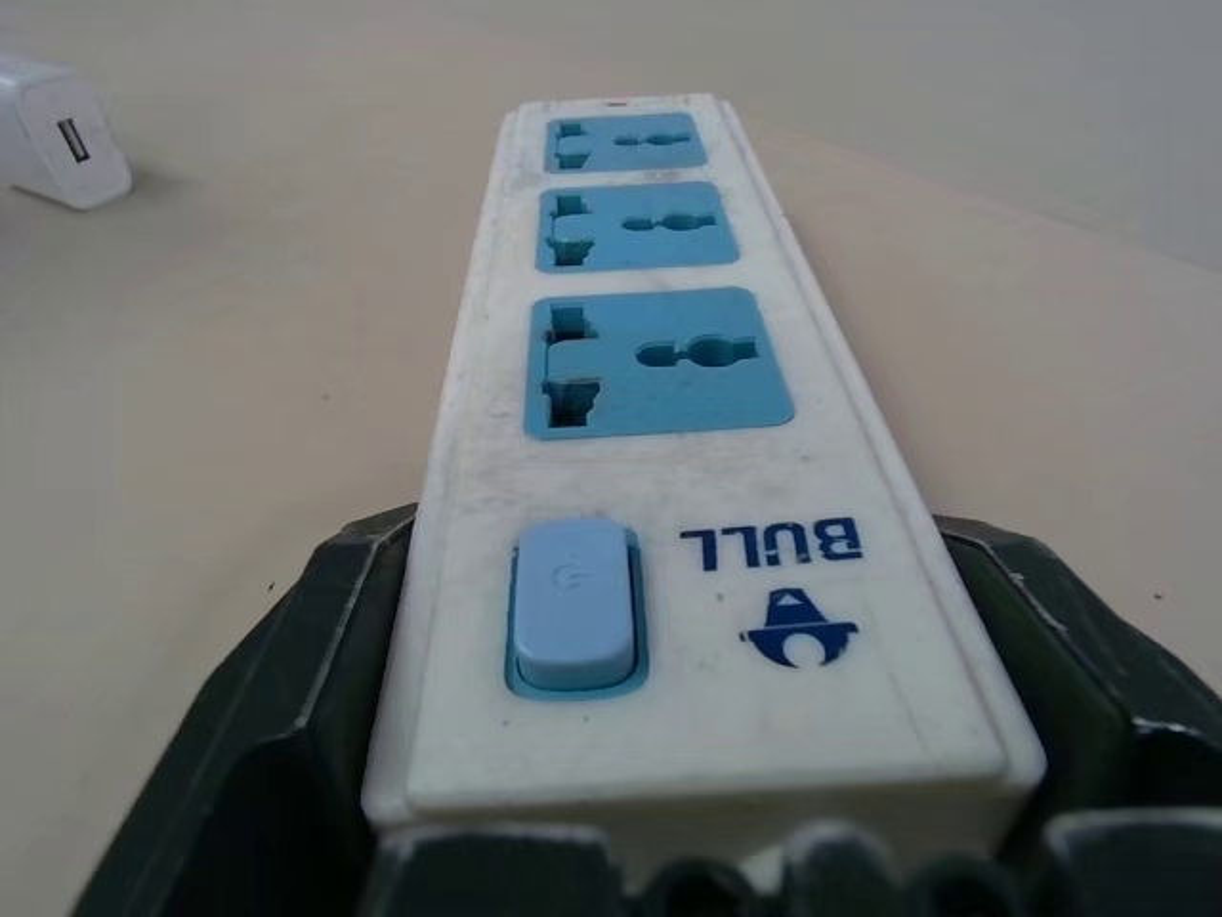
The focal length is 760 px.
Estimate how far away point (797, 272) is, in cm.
11.6
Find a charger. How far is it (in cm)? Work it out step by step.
Position in the image: (58, 155)
Opposite edges: (66, 69), (66, 205)
Apparent size = 205 - 69 = 136 px
Physical size: about 3.9 cm
Depth = focal length * physical size / apparent size = 760 * 3.9 / 136 = 21.8 cm
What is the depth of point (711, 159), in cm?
14.9
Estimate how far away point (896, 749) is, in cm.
6.0
